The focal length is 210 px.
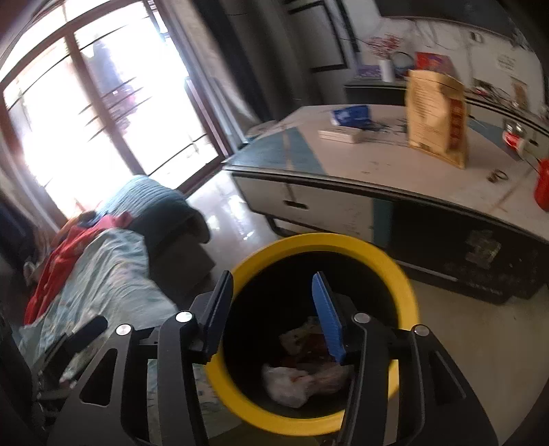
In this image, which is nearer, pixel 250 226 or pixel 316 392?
pixel 316 392

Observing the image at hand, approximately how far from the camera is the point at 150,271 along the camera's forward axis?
737mm

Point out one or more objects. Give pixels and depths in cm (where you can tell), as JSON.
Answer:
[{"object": "low coffee table", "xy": [395, 192], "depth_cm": 43.8}, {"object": "red can", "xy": [541, 185]}, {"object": "tan paper bag", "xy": [436, 116], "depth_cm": 35.9}, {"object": "blue packet", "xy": [350, 114], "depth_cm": 69.7}, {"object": "white crumpled wad", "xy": [288, 384], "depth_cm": 21.8}]

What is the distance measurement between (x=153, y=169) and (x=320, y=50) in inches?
77.93

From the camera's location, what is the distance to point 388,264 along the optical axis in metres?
0.231

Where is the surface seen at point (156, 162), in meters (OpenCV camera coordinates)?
(-1.028, -0.561, 1.614)

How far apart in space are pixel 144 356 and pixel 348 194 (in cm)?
57.4

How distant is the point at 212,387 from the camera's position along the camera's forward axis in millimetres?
190

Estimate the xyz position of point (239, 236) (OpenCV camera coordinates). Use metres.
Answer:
(-0.189, 0.063, 1.204)

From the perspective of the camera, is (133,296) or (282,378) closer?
(282,378)

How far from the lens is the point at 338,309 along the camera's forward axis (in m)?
0.083

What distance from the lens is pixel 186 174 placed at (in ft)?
6.120

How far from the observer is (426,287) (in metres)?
0.611

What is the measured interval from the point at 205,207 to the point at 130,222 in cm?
92.0

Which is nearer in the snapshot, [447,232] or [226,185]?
[447,232]

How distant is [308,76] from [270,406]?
2.312 meters

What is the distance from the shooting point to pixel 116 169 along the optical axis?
1.353m

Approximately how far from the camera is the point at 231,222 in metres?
1.332
